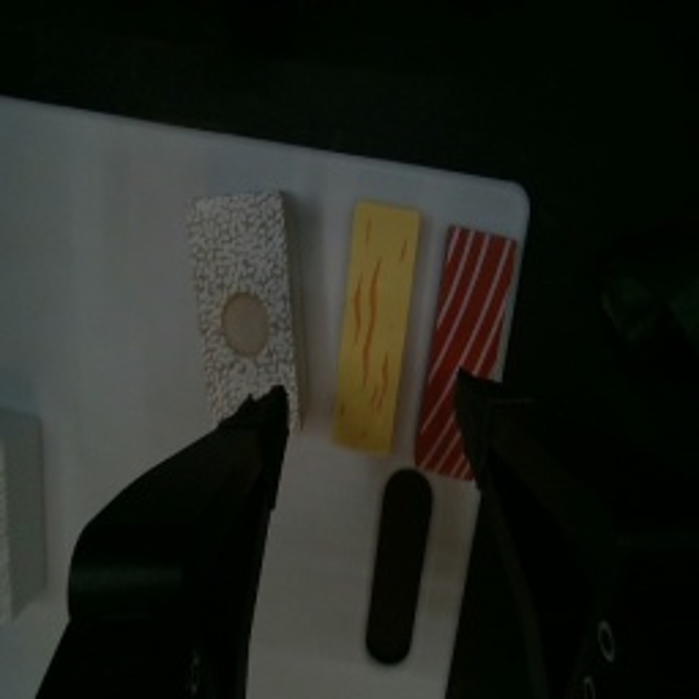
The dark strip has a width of 0.021 m.
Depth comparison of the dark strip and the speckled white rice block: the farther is the dark strip.
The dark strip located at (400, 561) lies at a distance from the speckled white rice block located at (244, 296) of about 0.114 m.
